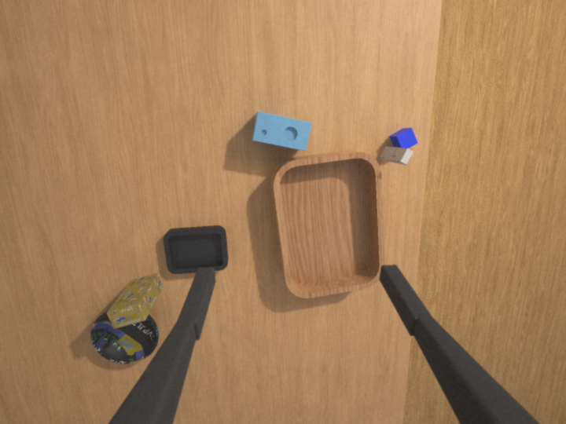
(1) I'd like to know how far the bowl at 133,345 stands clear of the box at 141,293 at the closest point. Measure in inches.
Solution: 0.4 inches.
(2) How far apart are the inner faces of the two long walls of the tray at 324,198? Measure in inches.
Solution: 5.7 inches.
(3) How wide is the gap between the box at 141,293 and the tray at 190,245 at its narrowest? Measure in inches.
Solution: 0.9 inches.
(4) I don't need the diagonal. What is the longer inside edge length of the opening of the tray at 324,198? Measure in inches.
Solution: 8.0 inches.
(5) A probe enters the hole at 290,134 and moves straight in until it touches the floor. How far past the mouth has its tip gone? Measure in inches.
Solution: 0.2 inches.
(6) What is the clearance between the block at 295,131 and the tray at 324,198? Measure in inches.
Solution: 0.4 inches.
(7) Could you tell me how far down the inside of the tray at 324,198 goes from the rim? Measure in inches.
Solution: 1.4 inches.
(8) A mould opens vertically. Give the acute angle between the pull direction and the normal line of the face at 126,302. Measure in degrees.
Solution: 90°.
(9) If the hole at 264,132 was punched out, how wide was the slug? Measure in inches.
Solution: 0.3 inches.
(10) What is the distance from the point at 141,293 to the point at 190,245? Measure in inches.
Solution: 3.9 inches.
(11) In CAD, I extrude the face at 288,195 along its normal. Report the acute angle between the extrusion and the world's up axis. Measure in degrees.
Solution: 0°.
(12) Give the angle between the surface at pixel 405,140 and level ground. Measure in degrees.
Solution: 0°.
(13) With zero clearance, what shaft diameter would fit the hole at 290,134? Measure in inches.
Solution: 0.8 inches.
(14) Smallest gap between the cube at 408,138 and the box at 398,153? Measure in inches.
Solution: 0.2 inches.
